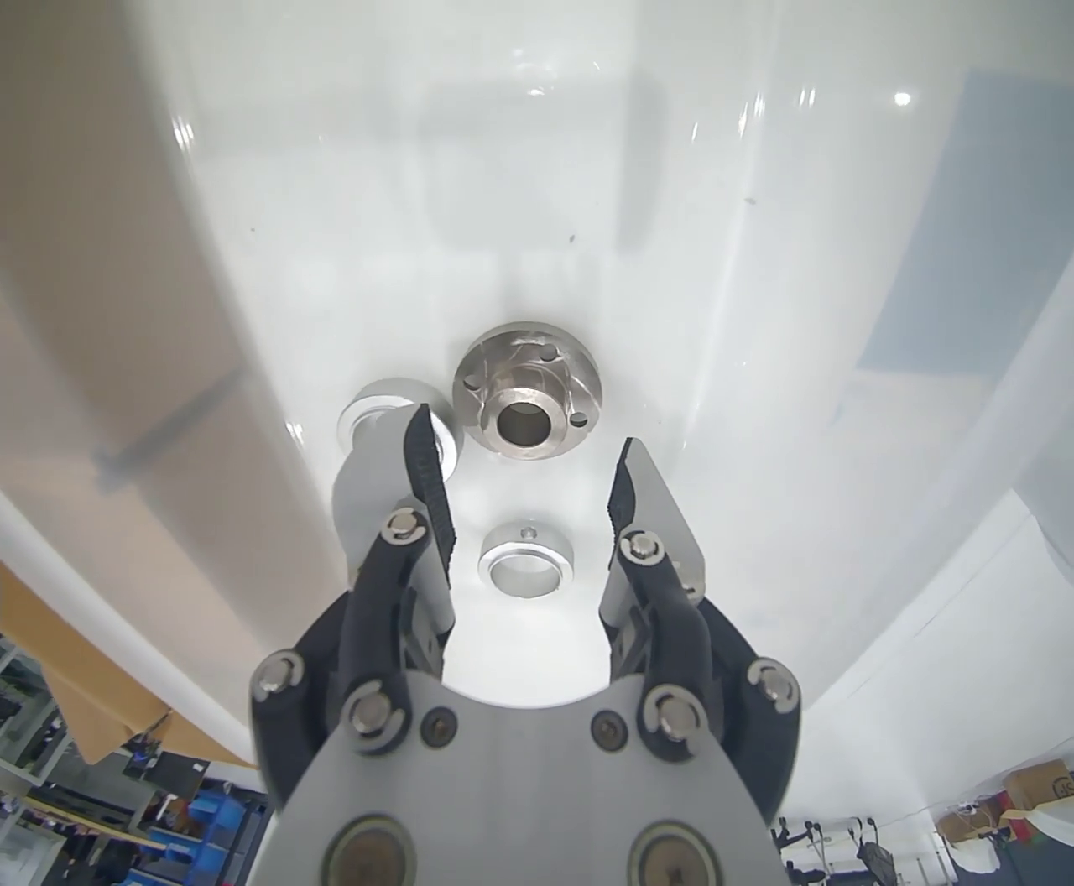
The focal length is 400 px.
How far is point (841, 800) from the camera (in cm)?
258.5
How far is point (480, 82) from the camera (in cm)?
10.3
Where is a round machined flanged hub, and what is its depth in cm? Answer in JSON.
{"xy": [528, 389], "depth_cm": 12.9}
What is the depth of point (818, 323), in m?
0.133
